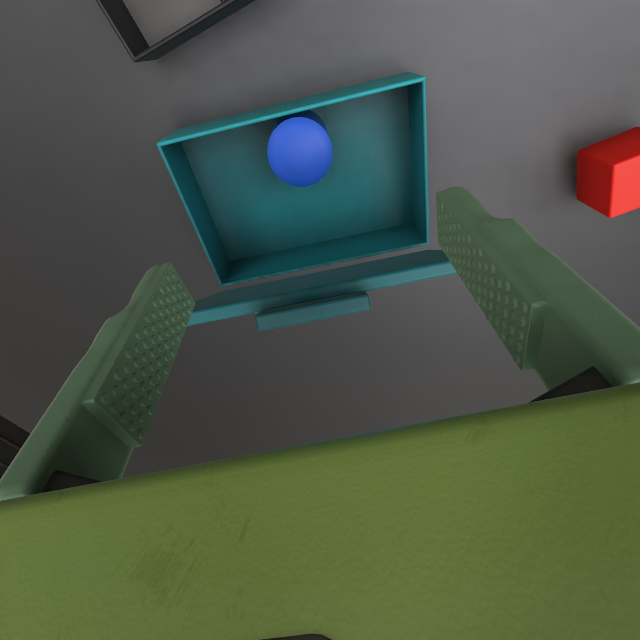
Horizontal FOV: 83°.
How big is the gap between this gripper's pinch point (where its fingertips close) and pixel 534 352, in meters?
0.089

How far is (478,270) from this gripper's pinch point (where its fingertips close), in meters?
0.067

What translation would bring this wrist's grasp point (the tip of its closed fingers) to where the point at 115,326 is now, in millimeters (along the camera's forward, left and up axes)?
(-31, 58, -29)

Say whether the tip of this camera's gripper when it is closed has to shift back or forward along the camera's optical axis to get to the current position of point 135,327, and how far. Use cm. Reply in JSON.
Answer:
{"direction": "back", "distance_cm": 3.1}

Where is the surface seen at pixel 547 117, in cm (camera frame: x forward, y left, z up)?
(31.0, -19.7, 17.5)

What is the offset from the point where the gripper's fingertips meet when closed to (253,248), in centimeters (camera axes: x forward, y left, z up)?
(22.7, 6.3, 4.7)

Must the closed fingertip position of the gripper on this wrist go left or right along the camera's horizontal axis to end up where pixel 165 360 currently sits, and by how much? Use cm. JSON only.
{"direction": "left", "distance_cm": 4.8}

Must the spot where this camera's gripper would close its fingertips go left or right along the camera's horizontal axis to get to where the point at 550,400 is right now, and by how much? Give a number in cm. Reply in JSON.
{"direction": "right", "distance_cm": 3.6}

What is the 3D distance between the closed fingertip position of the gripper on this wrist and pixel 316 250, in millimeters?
217

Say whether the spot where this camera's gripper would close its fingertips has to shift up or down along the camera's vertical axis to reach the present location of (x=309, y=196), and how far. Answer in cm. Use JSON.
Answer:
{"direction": "up", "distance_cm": 9.0}

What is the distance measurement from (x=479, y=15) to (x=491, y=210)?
15.9 centimetres

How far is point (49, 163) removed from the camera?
31.7cm

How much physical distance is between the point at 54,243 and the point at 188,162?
0.565 ft

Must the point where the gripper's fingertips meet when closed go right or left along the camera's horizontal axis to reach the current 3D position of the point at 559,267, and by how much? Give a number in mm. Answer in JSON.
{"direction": "right", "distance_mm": 61}

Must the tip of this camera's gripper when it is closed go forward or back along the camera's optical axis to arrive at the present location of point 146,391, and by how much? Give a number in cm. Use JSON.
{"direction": "back", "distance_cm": 3.3}

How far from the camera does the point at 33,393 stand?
19.58 inches

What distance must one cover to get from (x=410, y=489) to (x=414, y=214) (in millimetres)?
343

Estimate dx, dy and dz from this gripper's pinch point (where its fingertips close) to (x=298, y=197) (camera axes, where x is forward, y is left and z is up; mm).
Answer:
(197, 14, 90)

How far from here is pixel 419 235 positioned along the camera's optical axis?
33.6cm

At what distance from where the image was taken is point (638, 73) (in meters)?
0.293
